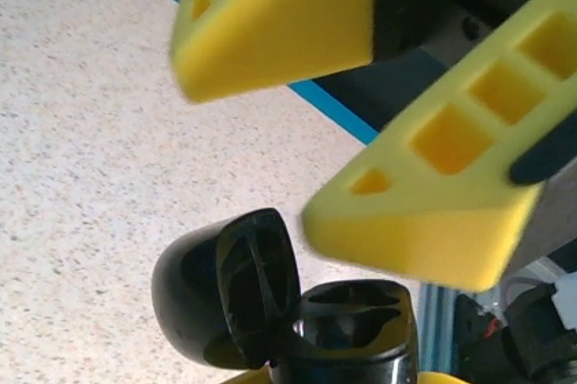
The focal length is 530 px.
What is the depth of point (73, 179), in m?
0.422
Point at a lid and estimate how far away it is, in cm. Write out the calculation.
Pixel: (226, 283)
Endpoints: (207, 226), (249, 367)
Size in the image = √((249 - 207)² + (367 - 226)²) = 147 px
Physical size ≈ 2.0 cm
Depth = focal length × physical size / size in the image = 530 × 2.0 / 147 = 7.2 cm
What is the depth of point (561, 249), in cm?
85.1
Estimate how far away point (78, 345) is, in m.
0.353
